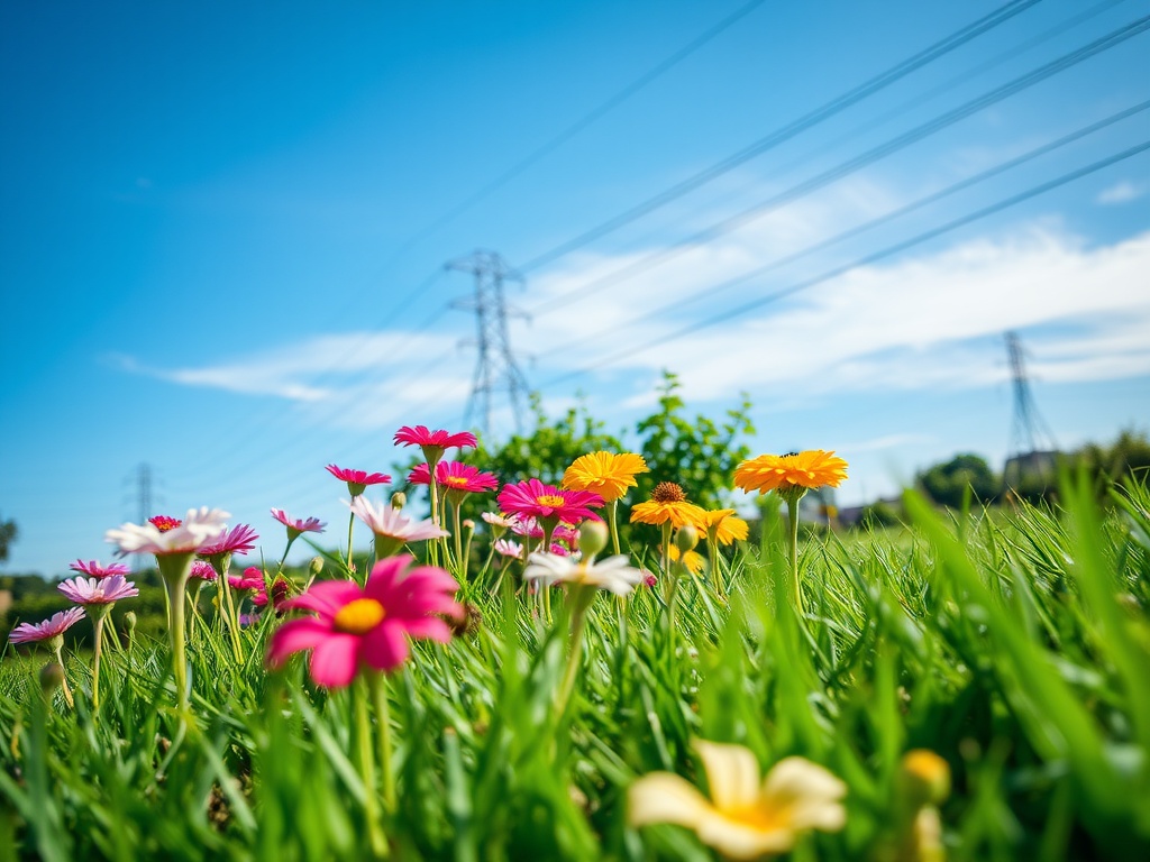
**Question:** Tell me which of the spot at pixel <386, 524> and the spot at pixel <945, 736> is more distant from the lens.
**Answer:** spot at pixel <386, 524>

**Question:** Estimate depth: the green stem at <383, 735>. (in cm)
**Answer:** 25

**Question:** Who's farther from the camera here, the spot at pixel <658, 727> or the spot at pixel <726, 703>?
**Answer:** spot at pixel <658, 727>

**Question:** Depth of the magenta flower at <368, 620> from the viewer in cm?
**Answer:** 27

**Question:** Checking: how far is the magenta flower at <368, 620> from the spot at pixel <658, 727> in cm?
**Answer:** 10

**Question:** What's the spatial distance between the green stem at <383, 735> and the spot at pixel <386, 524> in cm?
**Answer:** 14

